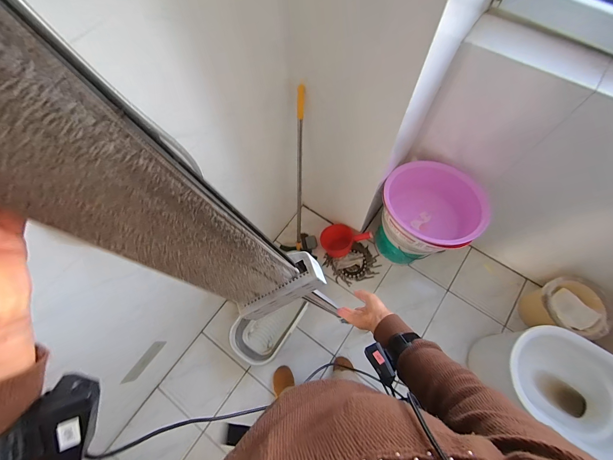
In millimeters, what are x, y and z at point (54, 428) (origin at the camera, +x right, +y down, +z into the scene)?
(-186, 146, 204)

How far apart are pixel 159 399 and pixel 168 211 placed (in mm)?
1419

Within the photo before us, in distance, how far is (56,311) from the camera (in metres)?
0.86

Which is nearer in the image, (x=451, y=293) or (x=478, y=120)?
(x=478, y=120)

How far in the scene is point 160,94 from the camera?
572mm

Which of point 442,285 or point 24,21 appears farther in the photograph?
point 442,285

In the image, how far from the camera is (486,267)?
1.49 m

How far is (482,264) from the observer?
150.0 centimetres

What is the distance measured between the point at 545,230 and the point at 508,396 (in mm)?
738

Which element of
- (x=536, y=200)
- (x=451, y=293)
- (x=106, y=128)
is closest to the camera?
(x=106, y=128)

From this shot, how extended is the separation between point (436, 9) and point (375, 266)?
117.2cm

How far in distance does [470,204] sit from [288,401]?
1033 mm

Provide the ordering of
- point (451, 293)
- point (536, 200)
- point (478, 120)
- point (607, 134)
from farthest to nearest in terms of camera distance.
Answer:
point (451, 293)
point (536, 200)
point (478, 120)
point (607, 134)

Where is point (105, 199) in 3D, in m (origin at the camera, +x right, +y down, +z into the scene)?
(-0.157, -0.024, 0.217)

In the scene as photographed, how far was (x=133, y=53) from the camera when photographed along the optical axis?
19.60 inches

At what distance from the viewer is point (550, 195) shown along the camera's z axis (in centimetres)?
109.4

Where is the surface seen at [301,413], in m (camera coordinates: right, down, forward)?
(-0.007, 0.231, 0.348)

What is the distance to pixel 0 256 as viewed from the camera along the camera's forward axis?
201 millimetres

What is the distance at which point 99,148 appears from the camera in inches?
7.30

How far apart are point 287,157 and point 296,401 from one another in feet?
3.41

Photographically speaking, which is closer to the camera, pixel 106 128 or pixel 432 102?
pixel 106 128

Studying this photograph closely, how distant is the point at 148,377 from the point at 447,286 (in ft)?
5.00

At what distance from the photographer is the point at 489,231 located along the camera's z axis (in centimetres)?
139.9
